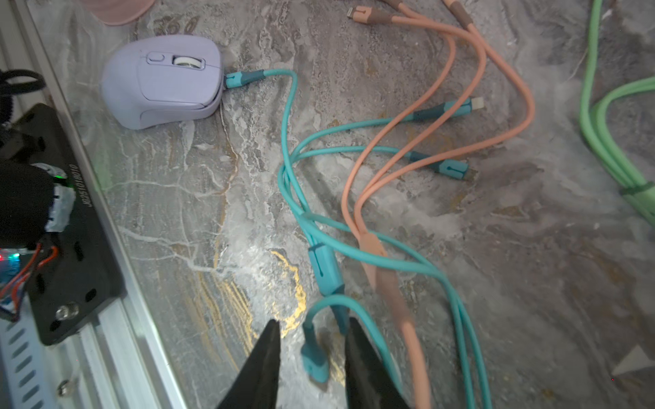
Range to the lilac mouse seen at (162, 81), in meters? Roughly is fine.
0.17 meters
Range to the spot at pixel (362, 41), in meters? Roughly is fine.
0.17 meters
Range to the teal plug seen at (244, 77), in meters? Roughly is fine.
0.18 meters
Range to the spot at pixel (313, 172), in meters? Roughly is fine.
0.16 meters
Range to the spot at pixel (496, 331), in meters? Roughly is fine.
0.12 meters
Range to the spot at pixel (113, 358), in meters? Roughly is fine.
0.17 meters
